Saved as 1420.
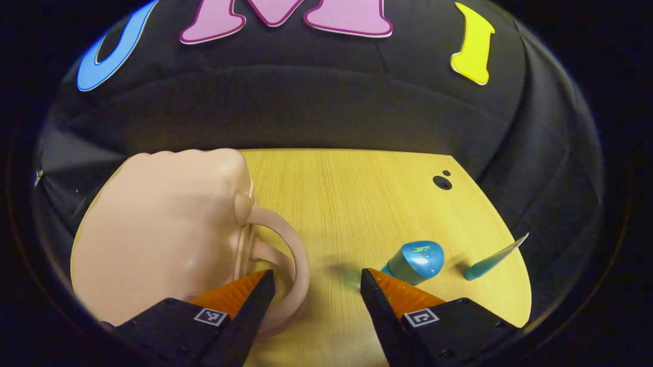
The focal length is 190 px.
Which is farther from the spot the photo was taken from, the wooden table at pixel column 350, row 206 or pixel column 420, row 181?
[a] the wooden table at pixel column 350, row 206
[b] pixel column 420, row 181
b
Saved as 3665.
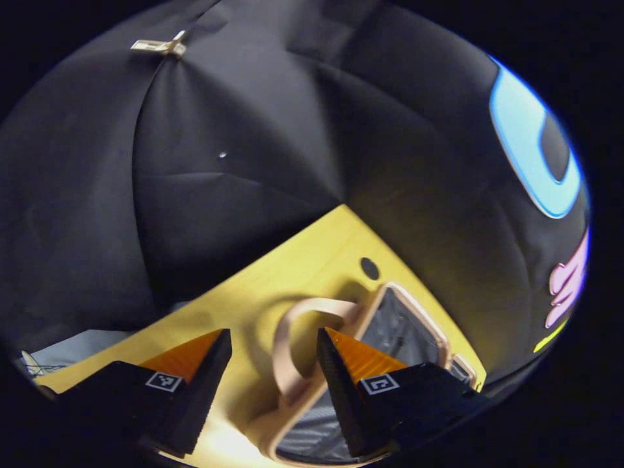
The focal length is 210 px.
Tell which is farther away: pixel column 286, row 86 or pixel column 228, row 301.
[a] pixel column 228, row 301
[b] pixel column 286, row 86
b
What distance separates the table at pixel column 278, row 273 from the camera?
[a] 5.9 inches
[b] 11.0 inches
b
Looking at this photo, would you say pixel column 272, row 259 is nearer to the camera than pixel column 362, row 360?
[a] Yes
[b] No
b
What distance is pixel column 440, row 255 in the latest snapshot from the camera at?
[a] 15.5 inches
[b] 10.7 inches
a
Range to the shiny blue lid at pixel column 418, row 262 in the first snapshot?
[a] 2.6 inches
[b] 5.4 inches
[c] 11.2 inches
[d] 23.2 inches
b
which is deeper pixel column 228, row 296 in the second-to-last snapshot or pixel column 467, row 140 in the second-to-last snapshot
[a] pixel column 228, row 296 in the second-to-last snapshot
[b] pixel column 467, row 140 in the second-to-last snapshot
b
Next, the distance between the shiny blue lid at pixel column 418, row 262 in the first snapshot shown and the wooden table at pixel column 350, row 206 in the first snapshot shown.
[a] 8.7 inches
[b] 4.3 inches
a
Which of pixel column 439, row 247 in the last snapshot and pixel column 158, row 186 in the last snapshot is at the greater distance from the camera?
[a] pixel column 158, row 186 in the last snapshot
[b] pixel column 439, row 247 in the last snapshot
b
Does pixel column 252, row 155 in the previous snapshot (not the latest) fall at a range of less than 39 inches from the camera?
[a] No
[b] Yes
b
